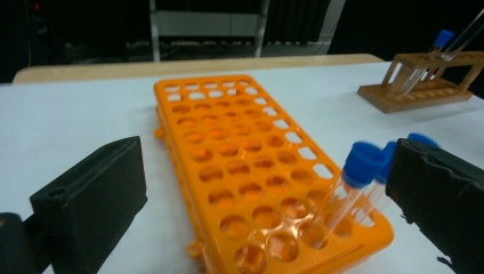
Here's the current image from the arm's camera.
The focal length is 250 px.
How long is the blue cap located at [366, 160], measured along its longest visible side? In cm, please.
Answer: ~2.1 cm
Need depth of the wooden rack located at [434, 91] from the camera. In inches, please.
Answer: ~18.1 in
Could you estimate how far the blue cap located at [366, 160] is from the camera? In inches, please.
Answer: ~4.3 in
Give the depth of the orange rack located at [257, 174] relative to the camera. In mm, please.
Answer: ~191 mm
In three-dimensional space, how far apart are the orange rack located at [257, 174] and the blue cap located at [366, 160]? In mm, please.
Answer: ~95 mm
